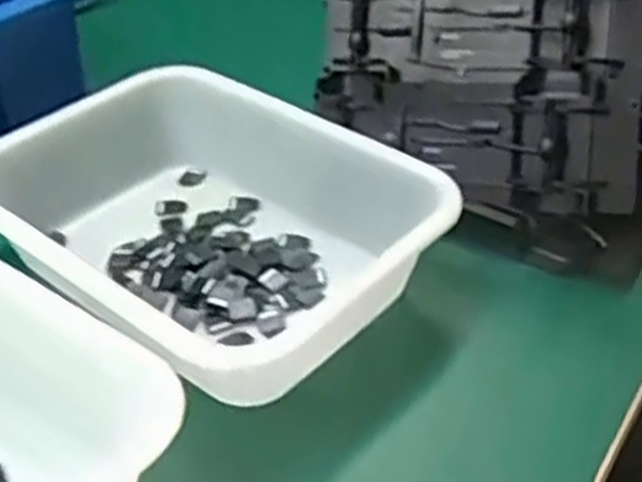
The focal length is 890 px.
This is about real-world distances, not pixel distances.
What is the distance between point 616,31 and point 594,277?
0.459 ft

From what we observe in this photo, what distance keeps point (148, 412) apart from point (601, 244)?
0.276 m

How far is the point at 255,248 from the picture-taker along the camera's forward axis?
1.755ft

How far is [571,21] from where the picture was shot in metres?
0.492

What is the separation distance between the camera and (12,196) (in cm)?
52.1

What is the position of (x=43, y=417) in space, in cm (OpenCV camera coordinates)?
(-12.9, 8.2, 41.9)

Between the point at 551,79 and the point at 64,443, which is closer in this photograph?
the point at 64,443

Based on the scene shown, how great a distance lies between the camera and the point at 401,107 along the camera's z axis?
1.733 ft

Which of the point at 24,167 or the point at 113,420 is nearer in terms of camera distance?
the point at 113,420

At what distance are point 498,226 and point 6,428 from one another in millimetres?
291

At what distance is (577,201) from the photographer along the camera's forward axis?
495 mm

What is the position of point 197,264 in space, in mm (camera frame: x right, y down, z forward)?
(-70, 13, 511)

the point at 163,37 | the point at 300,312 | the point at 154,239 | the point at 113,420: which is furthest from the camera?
the point at 163,37

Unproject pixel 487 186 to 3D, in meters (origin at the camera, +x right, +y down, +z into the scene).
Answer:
(0.096, -0.031, 0.515)

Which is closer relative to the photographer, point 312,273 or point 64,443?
point 64,443

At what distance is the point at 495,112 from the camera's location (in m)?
0.495

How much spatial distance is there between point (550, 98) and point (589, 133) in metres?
0.030

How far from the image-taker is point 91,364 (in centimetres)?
40.8

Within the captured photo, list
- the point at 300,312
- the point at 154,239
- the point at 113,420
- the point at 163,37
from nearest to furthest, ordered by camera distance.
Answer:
1. the point at 113,420
2. the point at 300,312
3. the point at 154,239
4. the point at 163,37

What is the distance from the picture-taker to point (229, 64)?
2.705 feet

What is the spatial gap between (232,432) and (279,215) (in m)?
0.149

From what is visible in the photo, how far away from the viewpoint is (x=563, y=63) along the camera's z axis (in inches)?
19.55

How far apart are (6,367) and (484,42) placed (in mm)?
316
